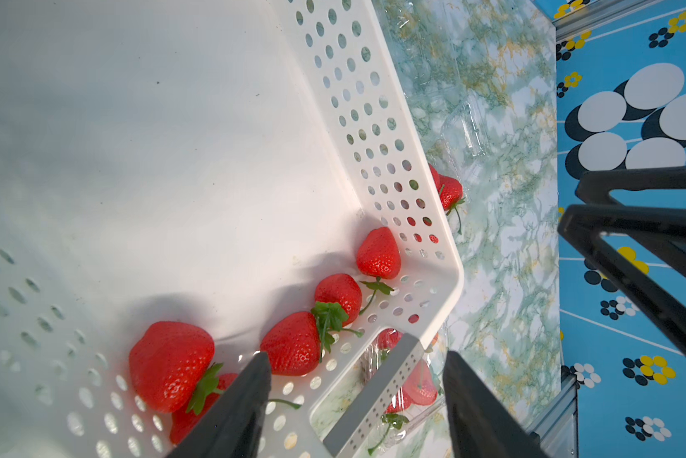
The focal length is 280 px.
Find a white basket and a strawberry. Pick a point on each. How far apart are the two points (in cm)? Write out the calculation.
White basket: pixel (158, 183), depth ≈ 17.1 cm
Strawberry: pixel (171, 355), depth ≈ 15.5 cm
Offset in the image plane ≈ 9.3 cm
Depth offset = 17.1 − 15.5 = 1.6 cm
Total distance = √(offset in the image plane² + depth offset²) = √(9.3² + 1.6²) = 9.4 cm
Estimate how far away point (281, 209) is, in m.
0.22
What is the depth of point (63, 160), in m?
0.15
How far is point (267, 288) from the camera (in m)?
0.21
